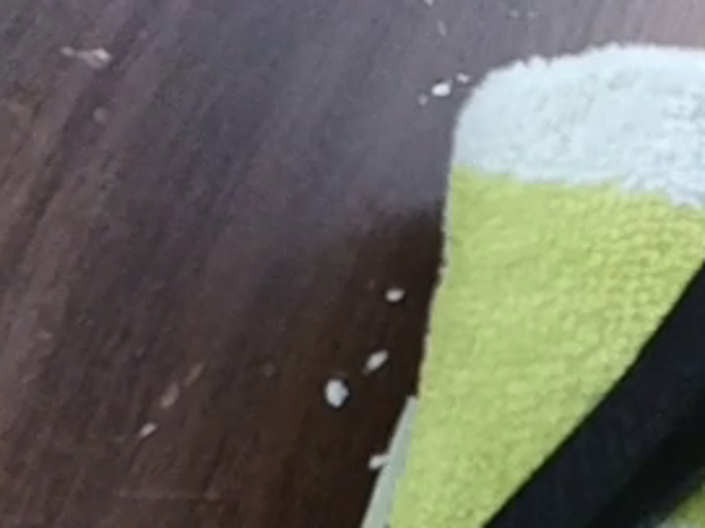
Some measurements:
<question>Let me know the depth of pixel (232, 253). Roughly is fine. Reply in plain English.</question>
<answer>From the lens, pixel (232, 253) is about 11 cm away.</answer>
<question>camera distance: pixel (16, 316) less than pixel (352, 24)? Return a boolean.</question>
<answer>True</answer>
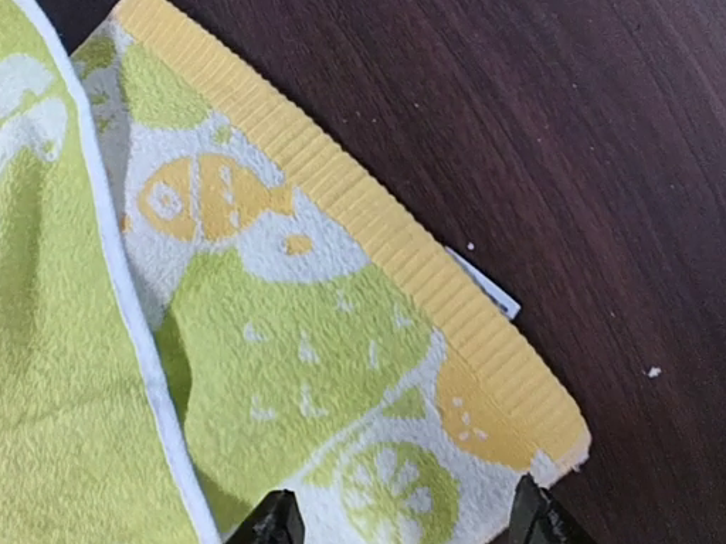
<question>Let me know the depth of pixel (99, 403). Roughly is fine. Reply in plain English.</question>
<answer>From the lens, pixel (99, 403) is about 13 cm away.</answer>
